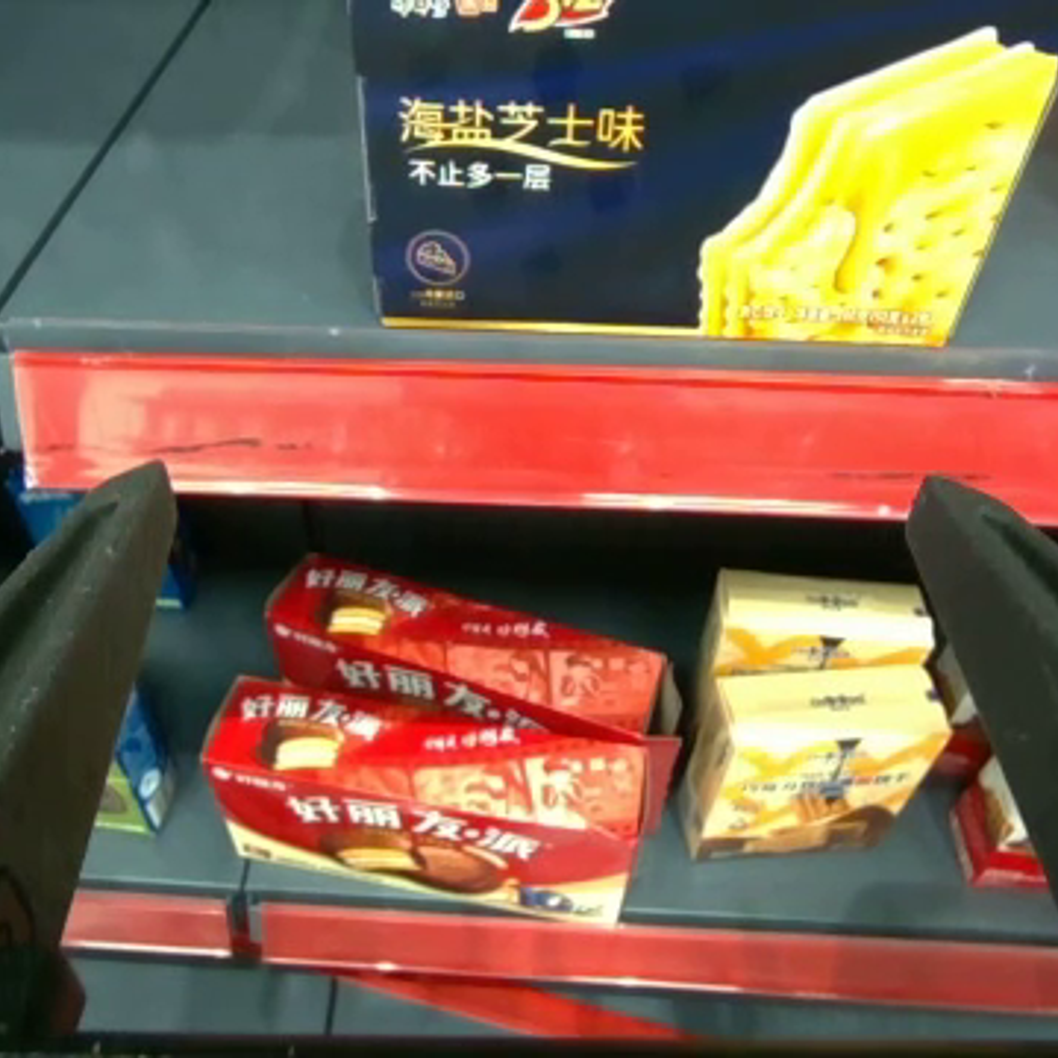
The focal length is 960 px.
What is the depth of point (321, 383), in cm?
27.3
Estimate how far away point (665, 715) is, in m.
0.557
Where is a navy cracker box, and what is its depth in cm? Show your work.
Position in the image: (724, 171)
Opposite edges: (368, 173), (1018, 173)
Size in pixels = 1018 − 368 = 650 px
Real size ≈ 15.9 cm
Distance from the camera = focal length × real size ÷ size in pixels = 960 × 15.9 ÷ 650 = 23.5 cm
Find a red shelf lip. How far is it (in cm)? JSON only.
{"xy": [533, 436], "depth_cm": 27.7}
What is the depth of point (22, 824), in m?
0.079
